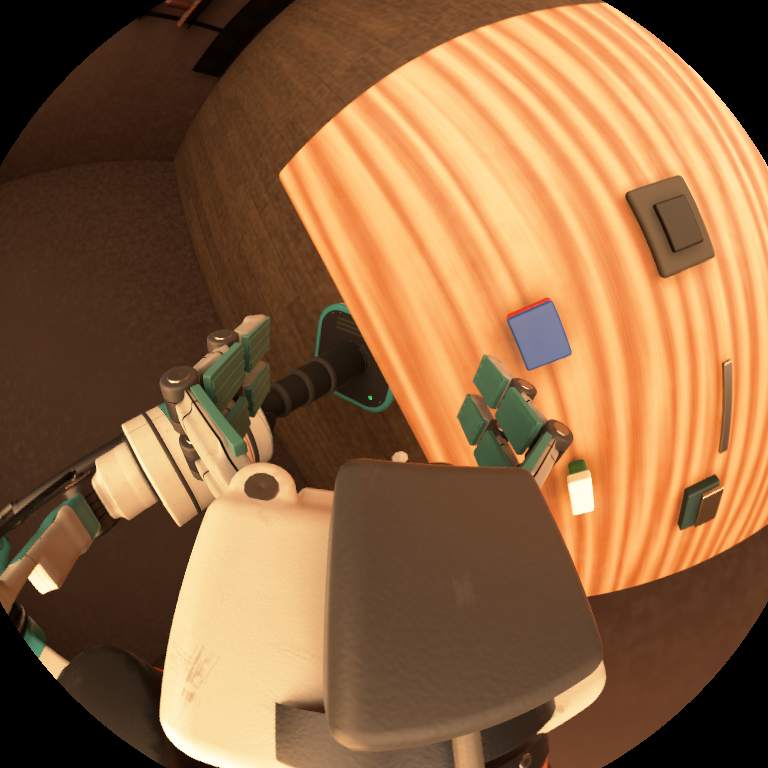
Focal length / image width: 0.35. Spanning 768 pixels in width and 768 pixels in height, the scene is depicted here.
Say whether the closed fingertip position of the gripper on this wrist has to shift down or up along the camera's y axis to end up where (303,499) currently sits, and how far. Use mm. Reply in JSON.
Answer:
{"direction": "down", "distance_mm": 32}

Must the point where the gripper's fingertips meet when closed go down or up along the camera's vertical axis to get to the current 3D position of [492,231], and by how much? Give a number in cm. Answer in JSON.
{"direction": "up", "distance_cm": 15.9}

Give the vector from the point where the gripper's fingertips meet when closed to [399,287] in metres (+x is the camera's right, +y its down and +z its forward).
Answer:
(0.025, -0.114, 0.168)

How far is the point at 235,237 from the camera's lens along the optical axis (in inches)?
61.97

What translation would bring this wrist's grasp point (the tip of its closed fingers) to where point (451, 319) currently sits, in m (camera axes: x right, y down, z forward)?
(0.086, -0.070, 0.153)

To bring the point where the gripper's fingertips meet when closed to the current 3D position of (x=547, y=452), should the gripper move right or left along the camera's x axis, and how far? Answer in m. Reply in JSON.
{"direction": "right", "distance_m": 0.064}

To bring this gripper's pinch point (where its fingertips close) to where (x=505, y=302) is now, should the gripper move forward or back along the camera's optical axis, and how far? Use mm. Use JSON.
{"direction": "forward", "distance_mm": 115}

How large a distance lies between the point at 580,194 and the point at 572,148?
0.194 ft

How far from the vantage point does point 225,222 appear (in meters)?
1.57

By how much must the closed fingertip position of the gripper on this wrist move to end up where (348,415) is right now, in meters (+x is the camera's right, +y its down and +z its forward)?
(-0.216, 0.203, 1.493)

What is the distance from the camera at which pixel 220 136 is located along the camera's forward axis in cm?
127.9

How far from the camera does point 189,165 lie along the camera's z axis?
5.151 ft

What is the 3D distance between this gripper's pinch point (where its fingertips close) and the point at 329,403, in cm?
157.8

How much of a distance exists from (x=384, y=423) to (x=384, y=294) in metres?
1.25

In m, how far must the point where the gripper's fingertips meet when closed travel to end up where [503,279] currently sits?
0.20

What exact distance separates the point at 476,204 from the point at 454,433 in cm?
29.3

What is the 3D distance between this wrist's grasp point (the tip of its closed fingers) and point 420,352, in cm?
19.8

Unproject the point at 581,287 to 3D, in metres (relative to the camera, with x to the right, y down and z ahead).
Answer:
(0.211, -0.103, 0.216)

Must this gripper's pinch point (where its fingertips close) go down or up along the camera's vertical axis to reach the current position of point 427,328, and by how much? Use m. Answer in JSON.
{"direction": "up", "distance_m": 0.062}

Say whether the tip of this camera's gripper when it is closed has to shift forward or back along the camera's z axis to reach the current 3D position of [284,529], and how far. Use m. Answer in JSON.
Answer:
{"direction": "back", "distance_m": 0.109}
